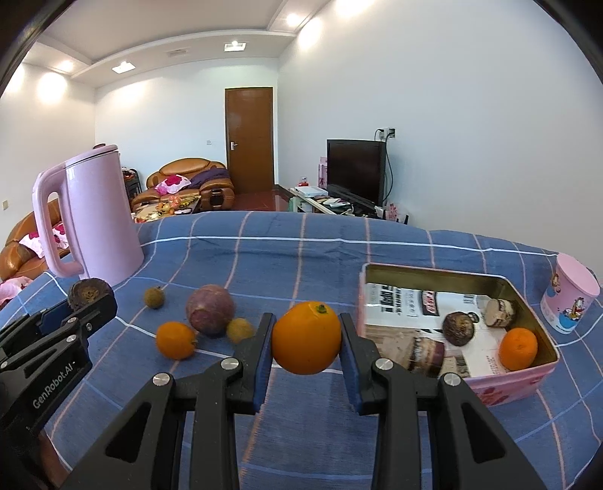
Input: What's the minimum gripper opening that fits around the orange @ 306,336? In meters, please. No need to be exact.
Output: about 0.03 meters
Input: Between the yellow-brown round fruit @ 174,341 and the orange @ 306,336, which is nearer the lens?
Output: the orange
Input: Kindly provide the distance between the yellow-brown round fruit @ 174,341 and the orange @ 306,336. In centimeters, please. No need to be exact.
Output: about 15 centimeters
